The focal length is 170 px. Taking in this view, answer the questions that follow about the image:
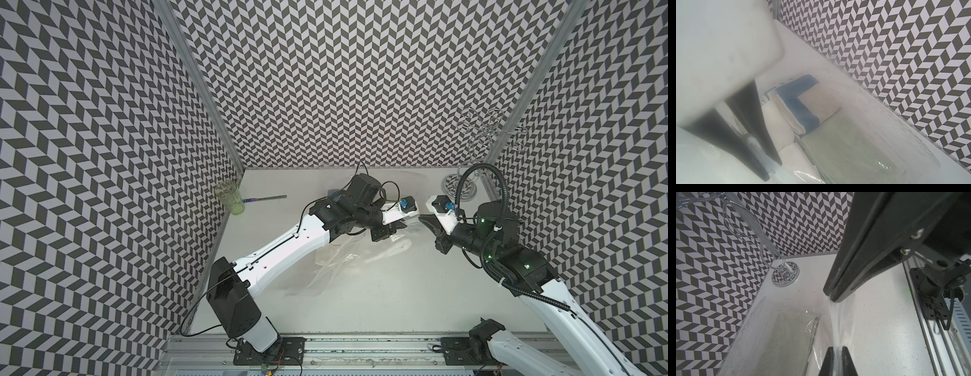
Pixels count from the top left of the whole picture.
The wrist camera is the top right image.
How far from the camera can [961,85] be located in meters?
0.50

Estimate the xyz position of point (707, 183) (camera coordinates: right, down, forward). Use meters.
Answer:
(-0.238, 0.177, 0.311)

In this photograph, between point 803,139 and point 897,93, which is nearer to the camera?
point 803,139

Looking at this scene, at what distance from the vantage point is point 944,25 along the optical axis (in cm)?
46.3

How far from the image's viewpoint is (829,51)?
702 mm

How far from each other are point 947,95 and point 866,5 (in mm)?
323

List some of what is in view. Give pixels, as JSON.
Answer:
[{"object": "blue band", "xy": [795, 107]}]

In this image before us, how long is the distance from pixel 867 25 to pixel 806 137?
0.37 m

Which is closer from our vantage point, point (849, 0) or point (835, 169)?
point (835, 169)

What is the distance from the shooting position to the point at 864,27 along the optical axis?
1.890ft

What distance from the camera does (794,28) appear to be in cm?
77.6

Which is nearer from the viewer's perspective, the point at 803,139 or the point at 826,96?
the point at 803,139

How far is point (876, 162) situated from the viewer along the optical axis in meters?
0.49

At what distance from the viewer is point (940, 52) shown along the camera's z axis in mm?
493

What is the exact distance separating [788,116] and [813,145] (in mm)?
99

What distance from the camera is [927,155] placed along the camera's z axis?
56.3 centimetres

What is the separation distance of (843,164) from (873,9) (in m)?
0.42

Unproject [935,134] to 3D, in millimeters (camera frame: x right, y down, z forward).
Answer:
(322, 119, 574)
